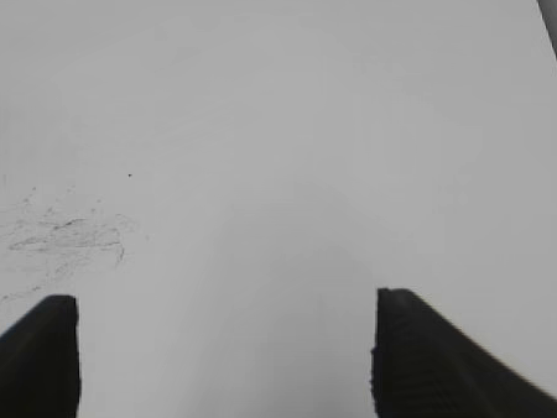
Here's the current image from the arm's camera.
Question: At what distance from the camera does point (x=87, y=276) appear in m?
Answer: 0.385 meters

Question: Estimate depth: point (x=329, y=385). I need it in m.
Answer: 0.364 meters

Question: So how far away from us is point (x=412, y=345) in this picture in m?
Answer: 0.100 meters

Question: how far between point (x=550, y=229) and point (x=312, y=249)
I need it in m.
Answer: 0.175 meters

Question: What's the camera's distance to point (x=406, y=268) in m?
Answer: 0.419 meters

